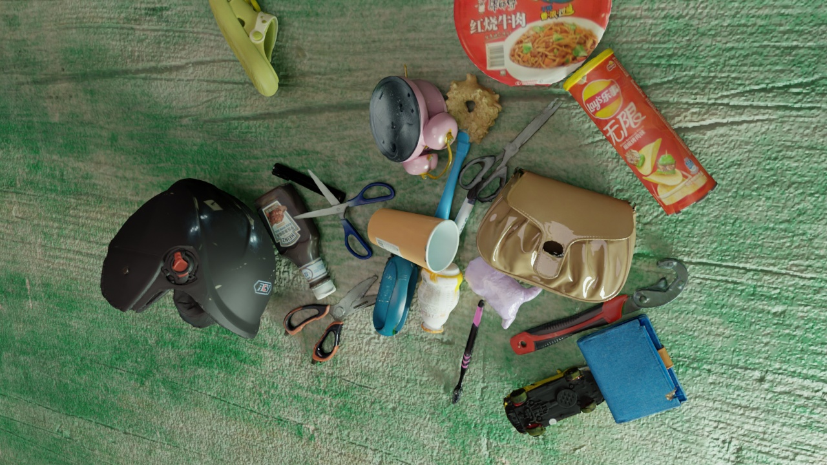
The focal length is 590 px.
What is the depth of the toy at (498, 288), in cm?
87.3
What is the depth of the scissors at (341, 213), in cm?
93.0
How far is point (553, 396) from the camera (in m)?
0.863
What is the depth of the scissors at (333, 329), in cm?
101.0
